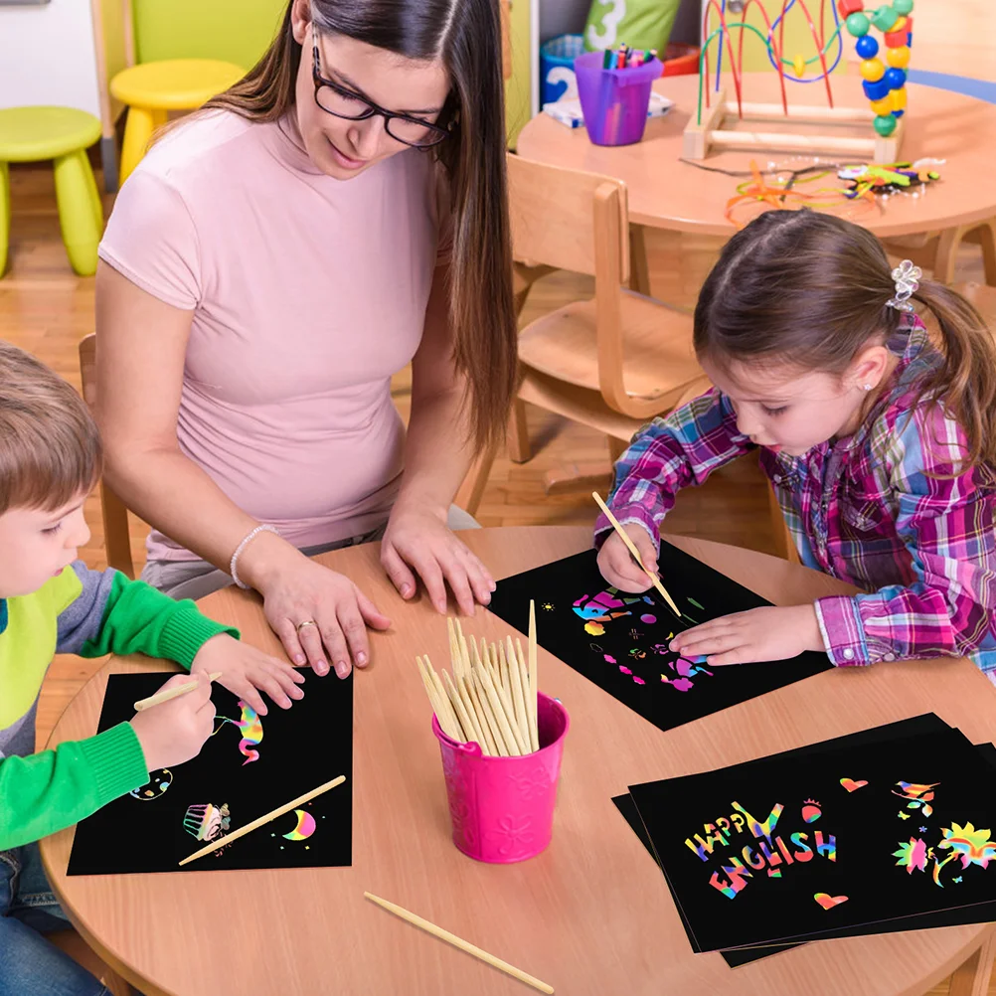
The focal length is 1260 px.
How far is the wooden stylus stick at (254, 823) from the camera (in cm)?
103.0
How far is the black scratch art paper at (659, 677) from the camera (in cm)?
128.5
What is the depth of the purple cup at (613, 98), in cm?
265.4
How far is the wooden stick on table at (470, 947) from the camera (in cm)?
92.5
